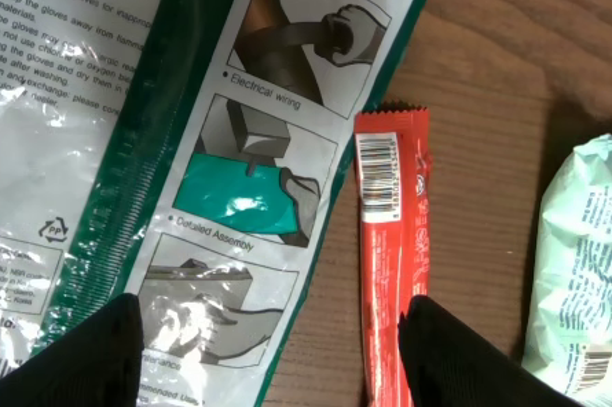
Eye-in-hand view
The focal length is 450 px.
Prompt: how much up/down does the arm need to go, in the gripper frame, to face the red snack packet seen at column 389, row 132 straight on
Response: 0.4 inches up relative to the gripper axis.

Prompt: What is the distance that the fingertips are from the barcode seen at column 597, row 359?
Response: 6.8 inches in a straight line.

Prompt: How far forward must the end effector still travel before its fingertips draw even with the red snack packet seen at column 389, row 132?
Response: Estimated 3.0 inches.

Prompt: Determine if the red snack packet seen at column 389, row 132 is positioned left of the end effector.
Response: No

